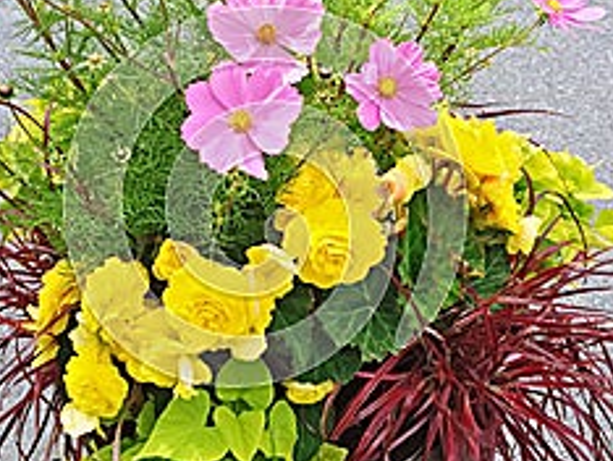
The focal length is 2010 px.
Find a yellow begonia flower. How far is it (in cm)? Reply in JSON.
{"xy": [229, 297], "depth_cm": 135.7}
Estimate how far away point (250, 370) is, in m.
1.408
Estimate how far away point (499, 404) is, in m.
1.432
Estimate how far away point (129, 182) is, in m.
1.417
